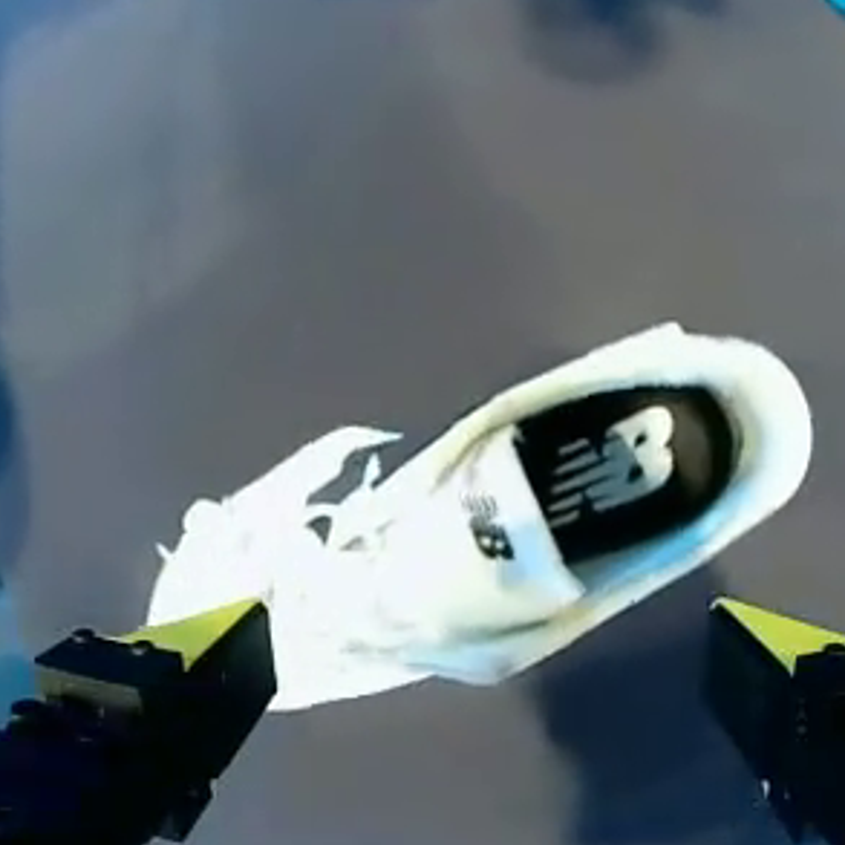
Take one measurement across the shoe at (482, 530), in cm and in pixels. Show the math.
Real size ≈ 7.7 cm
Opposite edges: (449, 428), (526, 667)
Apparent size = sqrt((526 - 449)^2 + (667 - 428)^2) = 251 px
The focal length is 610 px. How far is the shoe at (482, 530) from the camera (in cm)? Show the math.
Distance = focal length * real size / apparent size = 610 * 7.7 / 251 = 18.7 cm
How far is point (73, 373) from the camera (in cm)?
30.4
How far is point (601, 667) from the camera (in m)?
0.26
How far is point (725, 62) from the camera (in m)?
0.27
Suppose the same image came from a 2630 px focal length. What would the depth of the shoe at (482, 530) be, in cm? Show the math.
Distance = focal length * real size / apparent size = 2630 * 7.7 / 251 = 80.7 cm
